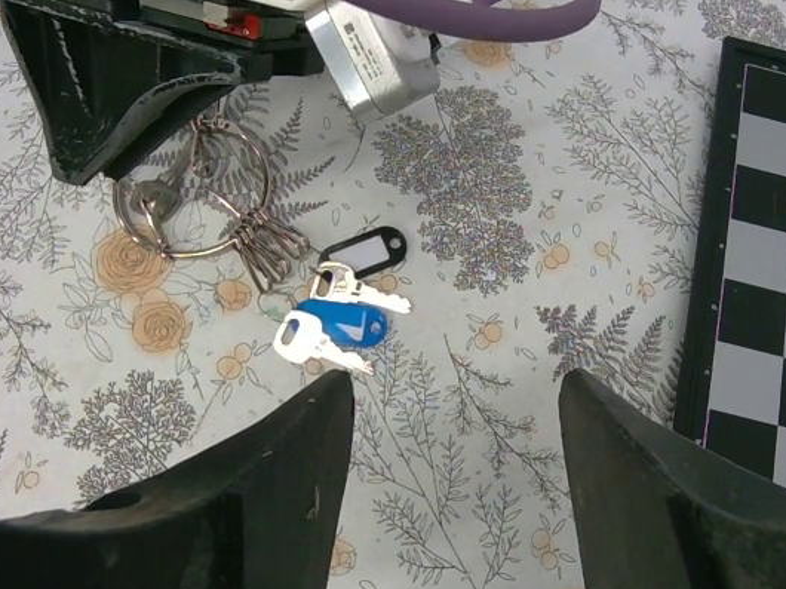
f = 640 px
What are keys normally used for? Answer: They are normally used for opening and closing locks.
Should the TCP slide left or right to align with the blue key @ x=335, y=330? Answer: left
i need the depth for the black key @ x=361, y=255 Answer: 13.6 inches
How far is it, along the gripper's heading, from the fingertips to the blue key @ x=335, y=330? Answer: 4.5 inches
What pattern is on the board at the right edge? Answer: It has a black and white checkered pattern.
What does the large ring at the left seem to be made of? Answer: It seems to be made of metal.
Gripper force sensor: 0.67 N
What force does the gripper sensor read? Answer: The gripper force sensor reads 0.67 N.
